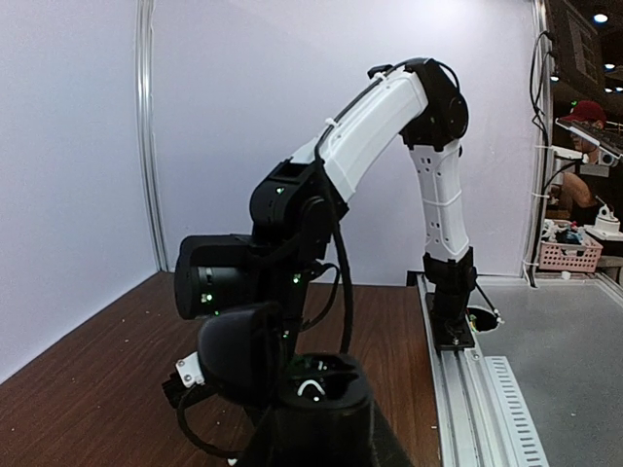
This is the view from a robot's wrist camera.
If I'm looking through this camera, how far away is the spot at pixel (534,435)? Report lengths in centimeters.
Around 29.7 cm.
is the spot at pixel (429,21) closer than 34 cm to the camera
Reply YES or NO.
NO
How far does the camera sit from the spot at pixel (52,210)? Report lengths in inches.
It's roughly 21.0 in from the lens.
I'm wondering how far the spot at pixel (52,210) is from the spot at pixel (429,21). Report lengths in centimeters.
Roughly 93.4 cm.
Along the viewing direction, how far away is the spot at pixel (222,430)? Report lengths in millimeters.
It's about 352 mm away.
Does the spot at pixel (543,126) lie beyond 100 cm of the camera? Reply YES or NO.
NO
